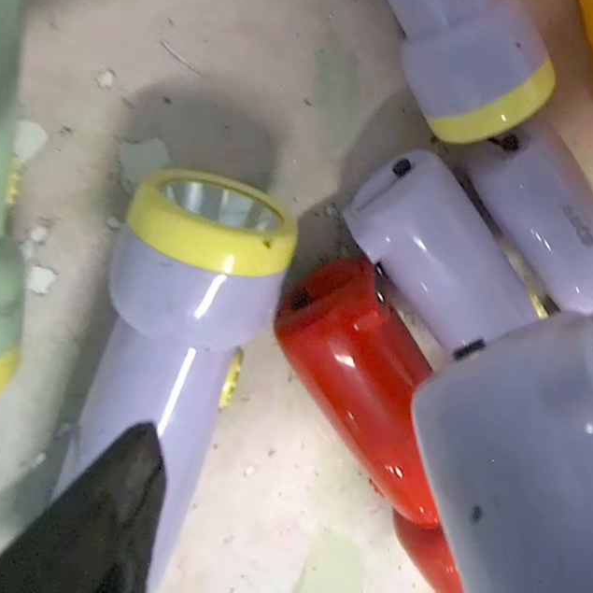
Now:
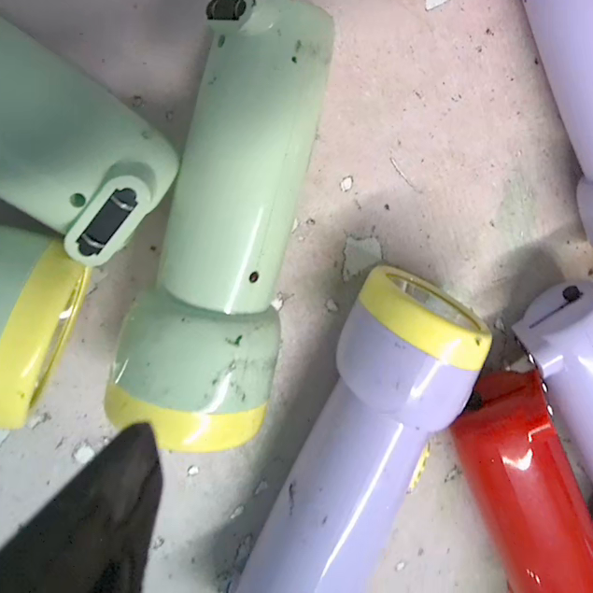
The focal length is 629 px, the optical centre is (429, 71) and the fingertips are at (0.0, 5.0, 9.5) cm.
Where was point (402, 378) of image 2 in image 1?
[177, 300]
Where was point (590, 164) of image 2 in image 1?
[406, 20]
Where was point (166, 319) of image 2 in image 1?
out of view
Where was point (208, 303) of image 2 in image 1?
out of view
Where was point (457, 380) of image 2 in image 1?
[252, 289]
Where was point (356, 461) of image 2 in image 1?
[141, 395]
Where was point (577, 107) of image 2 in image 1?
out of view
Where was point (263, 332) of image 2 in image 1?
out of view
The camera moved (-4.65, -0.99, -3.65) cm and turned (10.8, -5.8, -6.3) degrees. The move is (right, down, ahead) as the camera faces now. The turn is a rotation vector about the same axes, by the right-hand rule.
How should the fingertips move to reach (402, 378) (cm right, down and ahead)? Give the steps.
Match in image 1: (177, 300)
Lens distortion: small
With the camera's turn undone = (177, 300) rotated by (-10.8, 5.8, 6.3) degrees = (199, 405)
Shift in x = 199 - 402 = -203 px
Pixels from centre = 199 - 429 = -230 px
Depth = (focal length * move right - pixels from centre * move ahead) / shift = (629 * (-4.65) - (-230) * (-3.65)) / (-203) = (-2924.85 - 839.5) / (-203) = -3764.35 / (-203) = 18.5 cm
Right of the camera: about -0.8 cm
Down from the camera: about 8.4 cm
From the fingertips = (right, down, depth) - fingertips = (-0.8, 8.4, 18.5) - (0.0, 5.0, 9.5) = (-0.8, 3.4, 9.0) cm
Would the fingertips close on that exact spot? no
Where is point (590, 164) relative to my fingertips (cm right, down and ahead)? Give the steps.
Match in image 1: (406, 20)
Lens distortion: small
With the camera's turn undone = (406, 20) rotated by (-10.8, 5.8, 6.3) degrees = (469, 140)
Shift in x = 469 - 590 = -121 px
Pixels from centre = 469 - 429 = 40 px
Depth = (focal length * move right - pixels from centre * move ahead) / shift = (629 * (-4.65) - 40 * (-3.65)) / (-121) = (-2924.85 - (-146)) / (-121) = -2778.85 / (-121) = 23.0 cm
Right of the camera: about 5.9 cm
Down from the camera: about 3.2 cm
From the fingertips = (right, down, depth) - fingertips = (5.9, 3.2, 23.0) - (0.0, 5.0, 9.5) = (5.9, -1.8, 13.5) cm
Would the fingertips close on that exact spot? no
